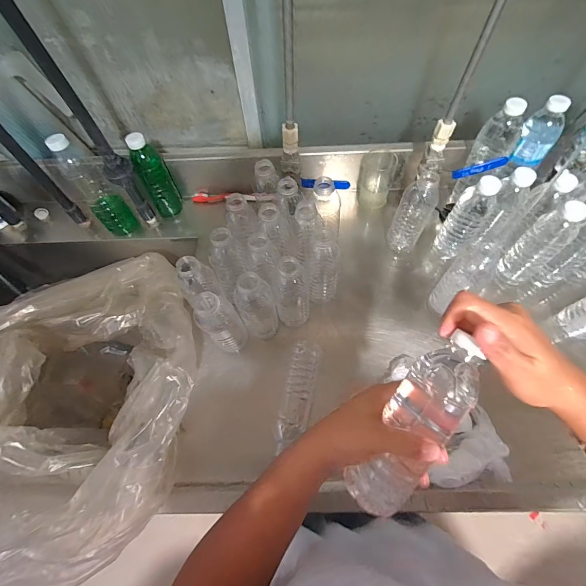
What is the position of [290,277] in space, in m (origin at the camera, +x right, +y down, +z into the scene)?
(-0.003, -0.022, 0.456)

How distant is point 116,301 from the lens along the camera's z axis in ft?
2.189

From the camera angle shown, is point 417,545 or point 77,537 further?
point 77,537

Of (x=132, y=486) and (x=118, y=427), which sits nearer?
(x=132, y=486)

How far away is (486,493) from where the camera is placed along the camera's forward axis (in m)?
0.454

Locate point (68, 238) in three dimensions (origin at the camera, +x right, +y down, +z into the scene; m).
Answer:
(-0.539, -0.130, 0.772)

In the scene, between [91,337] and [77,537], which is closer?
[77,537]

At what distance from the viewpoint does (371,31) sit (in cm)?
67.8

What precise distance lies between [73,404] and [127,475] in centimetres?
57.5

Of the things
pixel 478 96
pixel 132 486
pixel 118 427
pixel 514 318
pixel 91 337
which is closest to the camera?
pixel 514 318

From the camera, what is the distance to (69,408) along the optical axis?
86.1cm

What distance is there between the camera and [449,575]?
277 millimetres

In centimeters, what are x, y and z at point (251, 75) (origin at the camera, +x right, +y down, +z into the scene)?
(-7.6, -40.0, 59.2)

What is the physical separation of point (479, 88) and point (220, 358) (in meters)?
0.729

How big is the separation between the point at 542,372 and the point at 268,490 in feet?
0.828

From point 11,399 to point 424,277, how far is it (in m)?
0.749

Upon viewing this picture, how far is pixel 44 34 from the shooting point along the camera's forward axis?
22.67 inches

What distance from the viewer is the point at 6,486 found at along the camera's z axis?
1.546ft

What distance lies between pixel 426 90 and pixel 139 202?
620mm

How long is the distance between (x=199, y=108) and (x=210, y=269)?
419mm

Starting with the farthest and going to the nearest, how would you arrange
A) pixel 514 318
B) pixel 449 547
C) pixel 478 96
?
1. pixel 478 96
2. pixel 449 547
3. pixel 514 318

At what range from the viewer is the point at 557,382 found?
24.6cm

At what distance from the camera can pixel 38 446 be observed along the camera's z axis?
462 mm
